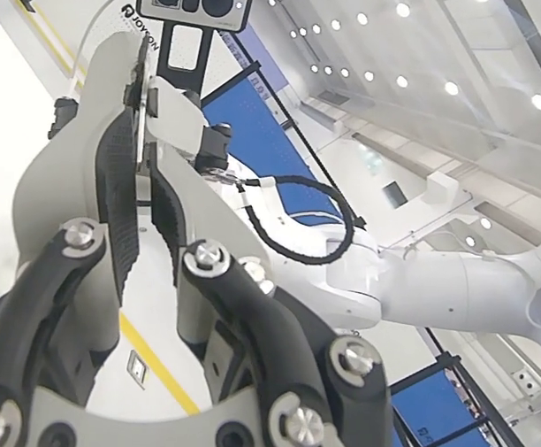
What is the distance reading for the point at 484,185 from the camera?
22.585 feet

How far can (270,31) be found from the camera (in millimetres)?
7406

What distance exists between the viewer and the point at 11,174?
43.3 centimetres

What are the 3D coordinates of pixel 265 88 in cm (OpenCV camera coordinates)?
(-1.9, -108.3, 340.6)

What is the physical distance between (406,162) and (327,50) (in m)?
2.395

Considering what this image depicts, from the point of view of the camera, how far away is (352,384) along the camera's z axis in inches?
3.31

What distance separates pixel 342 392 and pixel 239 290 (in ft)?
0.079

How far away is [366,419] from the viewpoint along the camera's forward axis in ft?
0.269

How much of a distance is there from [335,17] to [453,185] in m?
3.388

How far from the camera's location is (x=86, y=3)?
2.687 metres

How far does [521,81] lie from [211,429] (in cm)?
697.0

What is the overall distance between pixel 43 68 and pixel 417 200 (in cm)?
588.7

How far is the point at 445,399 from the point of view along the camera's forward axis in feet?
8.772

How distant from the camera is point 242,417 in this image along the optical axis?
71 mm

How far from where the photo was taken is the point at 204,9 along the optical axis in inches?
9.01

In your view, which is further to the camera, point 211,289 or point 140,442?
point 211,289

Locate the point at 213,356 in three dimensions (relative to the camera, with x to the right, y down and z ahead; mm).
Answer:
(-12, 27, 91)

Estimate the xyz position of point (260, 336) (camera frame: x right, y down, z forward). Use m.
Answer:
(-0.002, 0.020, 0.081)

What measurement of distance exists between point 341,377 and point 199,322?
0.029 meters
